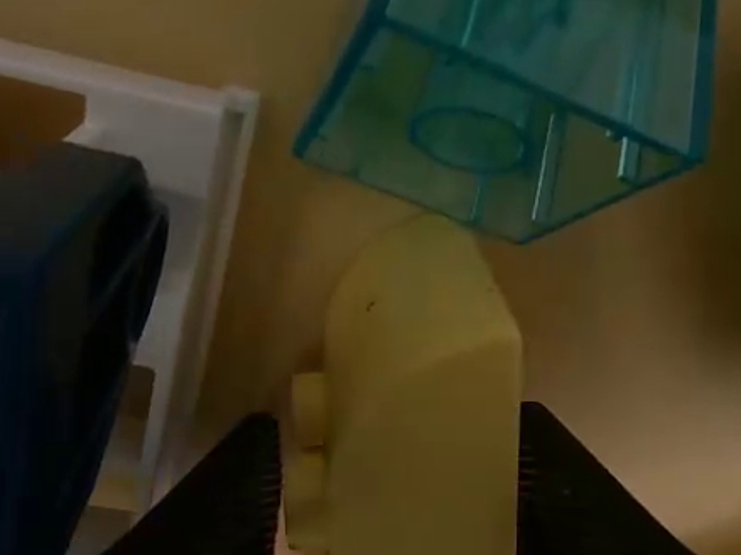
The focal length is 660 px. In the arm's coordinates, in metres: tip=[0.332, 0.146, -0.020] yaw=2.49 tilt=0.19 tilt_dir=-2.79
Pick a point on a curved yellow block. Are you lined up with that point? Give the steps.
Curved yellow block: at (422, 400)
Where the gripper would land: (397, 444)
Gap right in the image: about -0.001 m
Gap up in the image: about 0.022 m
Image right, in the arm's axes = (cos(yaw), sin(yaw)) = (cos(2.49), sin(2.49)) = (-0.795, 0.606)
Image up, in the arm's axes = (-sin(yaw), cos(yaw)) = (-0.606, -0.795)
Move = gap right * image right + gap up * image up = -0.001 * (-0.795, 0.606) + 0.022 * (-0.606, -0.795) = (-0.013, -0.018) m
New position = tip + move = (0.332, 0.146) + (-0.013, -0.018) = (0.319, 0.128) m
Length of the move = sqrt((-0.013)^2 + (-0.018)^2) = 0.022 m
Lined up (within 0.02 m)? 0.022 >= 0.02, so no
